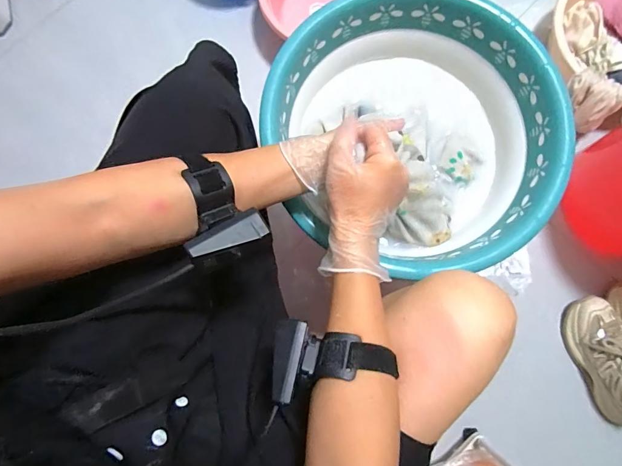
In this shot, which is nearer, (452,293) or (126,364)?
(452,293)

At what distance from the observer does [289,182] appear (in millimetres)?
363

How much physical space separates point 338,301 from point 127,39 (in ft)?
3.09

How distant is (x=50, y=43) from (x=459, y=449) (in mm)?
1294

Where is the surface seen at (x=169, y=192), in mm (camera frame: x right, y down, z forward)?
(-116, -34, 307)

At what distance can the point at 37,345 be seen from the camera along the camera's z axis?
33.9cm

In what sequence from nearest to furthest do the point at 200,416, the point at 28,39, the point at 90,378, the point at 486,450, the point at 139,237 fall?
the point at 139,237 < the point at 90,378 < the point at 200,416 < the point at 486,450 < the point at 28,39

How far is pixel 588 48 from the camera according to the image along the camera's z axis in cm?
80.7

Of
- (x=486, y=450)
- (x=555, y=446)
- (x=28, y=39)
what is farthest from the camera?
(x=28, y=39)

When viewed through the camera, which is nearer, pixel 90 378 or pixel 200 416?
pixel 90 378

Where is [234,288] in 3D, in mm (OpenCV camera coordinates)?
(-99, 72, 488)

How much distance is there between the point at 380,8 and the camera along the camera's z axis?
0.48 metres

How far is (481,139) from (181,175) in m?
0.44

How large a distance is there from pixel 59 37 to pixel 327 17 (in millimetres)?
801

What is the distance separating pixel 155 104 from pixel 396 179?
243 millimetres

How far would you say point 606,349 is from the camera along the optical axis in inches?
28.06

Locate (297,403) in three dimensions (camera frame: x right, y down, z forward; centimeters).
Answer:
(-1.3, 17.3, 38.0)

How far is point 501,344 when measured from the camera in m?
0.33

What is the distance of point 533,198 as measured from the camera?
0.45m

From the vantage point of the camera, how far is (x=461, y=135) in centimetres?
54.6

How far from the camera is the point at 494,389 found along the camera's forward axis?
3.005 feet

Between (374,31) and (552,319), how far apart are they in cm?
78.5

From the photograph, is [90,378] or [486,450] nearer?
[90,378]
